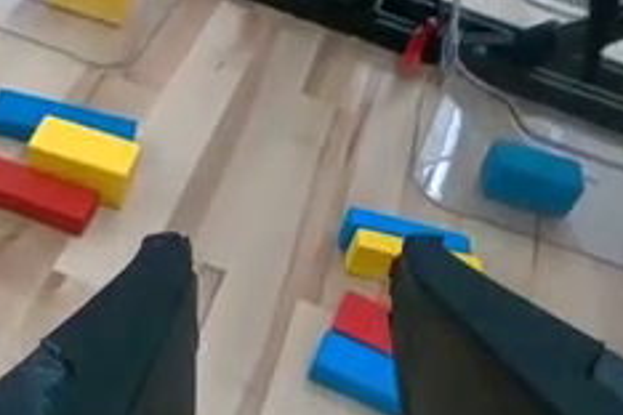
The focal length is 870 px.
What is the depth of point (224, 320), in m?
0.472
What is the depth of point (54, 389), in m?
0.067
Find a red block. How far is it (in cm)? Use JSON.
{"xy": [1, 179], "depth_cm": 49.5}
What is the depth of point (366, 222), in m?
0.515
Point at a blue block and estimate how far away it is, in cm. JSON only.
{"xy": [533, 179], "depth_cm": 57.5}
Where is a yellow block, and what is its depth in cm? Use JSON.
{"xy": [83, 155], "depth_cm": 50.1}
